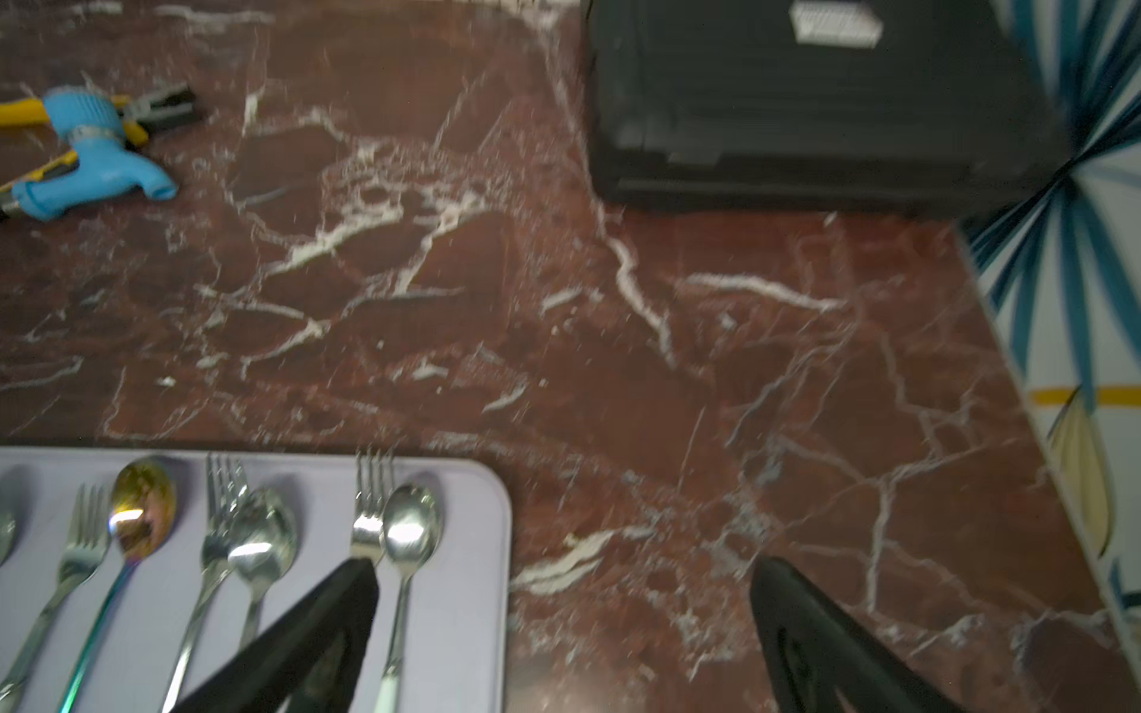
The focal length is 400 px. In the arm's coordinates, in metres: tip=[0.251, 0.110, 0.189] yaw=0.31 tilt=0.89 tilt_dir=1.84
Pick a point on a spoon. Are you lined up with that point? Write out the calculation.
Spoon: at (140, 521)
Going straight down, the gripper lands at: (550, 558)
Error right in the picture: about -0.246 m
Error up in the picture: about 0.017 m
Picture right, in the arm's axes = (cos(yaw), sin(yaw)) = (cos(0.31), sin(0.31)) = (0.952, 0.305)
Picture up, in the arm's axes = (-sin(yaw), cos(yaw)) = (-0.305, 0.952)
Move = error right * picture right + error up * picture up = -0.246 * (0.952, 0.305) + 0.017 * (-0.305, 0.952) = (-0.239, -0.059) m
Target = tip + move = (0.251, 0.110) + (-0.239, -0.059) = (0.012, 0.051) m
Length of the move = sqrt((-0.239)^2 + (-0.059)^2) = 0.246 m
Lined up (within 0.02 m)? 0.246 >= 0.02, so no
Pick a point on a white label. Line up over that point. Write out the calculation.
White label: at (853, 33)
Going straight down, the gripper lands at: (550, 558)
Error right in the picture: about 0.240 m
Error up in the picture: about 0.366 m
Picture right, in the arm's axes = (cos(yaw), sin(yaw)) = (cos(0.31), sin(0.31)) = (0.952, 0.305)
Picture up, in the arm's axes = (-sin(yaw), cos(yaw)) = (-0.305, 0.952)
Move = error right * picture right + error up * picture up = 0.240 * (0.952, 0.305) + 0.366 * (-0.305, 0.952) = (0.117, 0.422) m
Target = tip + move = (0.251, 0.110) + (0.117, 0.422) = (0.368, 0.532) m
Length of the move = sqrt(0.117^2 + 0.422^2) = 0.438 m
Lined up before moving (within 0.02 m)? 0.438 >= 0.02, so no
